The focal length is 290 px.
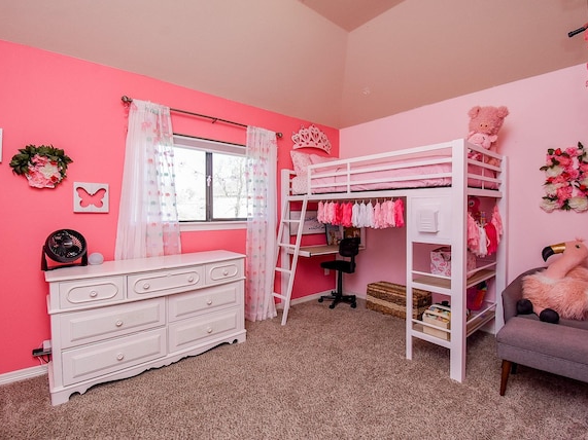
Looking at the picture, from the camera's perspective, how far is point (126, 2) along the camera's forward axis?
7.32ft

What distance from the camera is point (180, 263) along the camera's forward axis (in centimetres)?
243

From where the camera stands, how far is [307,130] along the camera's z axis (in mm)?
3916

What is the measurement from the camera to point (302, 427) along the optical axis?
1693 mm

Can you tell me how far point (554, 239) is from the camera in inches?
103

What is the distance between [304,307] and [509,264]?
230 centimetres

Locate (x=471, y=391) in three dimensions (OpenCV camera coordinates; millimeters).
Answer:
(1228, 1191, 2027)

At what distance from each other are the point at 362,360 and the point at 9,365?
2.72 m

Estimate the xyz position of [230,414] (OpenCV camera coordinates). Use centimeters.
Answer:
(-40, 121, 180)

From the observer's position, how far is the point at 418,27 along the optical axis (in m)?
2.80

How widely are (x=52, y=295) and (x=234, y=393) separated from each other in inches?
53.7

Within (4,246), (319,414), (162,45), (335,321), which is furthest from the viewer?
(335,321)

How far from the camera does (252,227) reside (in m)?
3.36

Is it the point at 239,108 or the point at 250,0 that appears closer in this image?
the point at 250,0

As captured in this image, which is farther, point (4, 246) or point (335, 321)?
point (335, 321)

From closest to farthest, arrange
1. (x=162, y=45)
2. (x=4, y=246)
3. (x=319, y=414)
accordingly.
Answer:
(x=319, y=414) → (x=4, y=246) → (x=162, y=45)

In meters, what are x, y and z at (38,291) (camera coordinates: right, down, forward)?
(-2.00, 0.56, 2.26)

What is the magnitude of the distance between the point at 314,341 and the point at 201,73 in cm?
286

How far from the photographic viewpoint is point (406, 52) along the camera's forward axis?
304 centimetres

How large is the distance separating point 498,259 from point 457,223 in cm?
110

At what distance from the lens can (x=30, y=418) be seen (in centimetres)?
177

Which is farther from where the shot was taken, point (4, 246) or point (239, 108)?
point (239, 108)

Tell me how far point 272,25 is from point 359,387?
323cm
